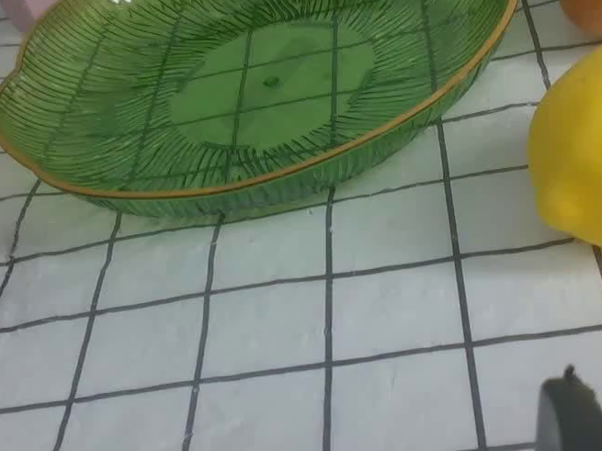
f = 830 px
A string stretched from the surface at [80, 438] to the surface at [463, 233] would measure 15.4 cm.
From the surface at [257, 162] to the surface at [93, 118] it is 10.9 cm.
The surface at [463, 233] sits 30.6 cm from the camera.
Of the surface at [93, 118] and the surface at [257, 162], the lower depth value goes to the surface at [257, 162].
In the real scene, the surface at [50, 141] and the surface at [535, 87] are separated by 22.6 cm, point to point.
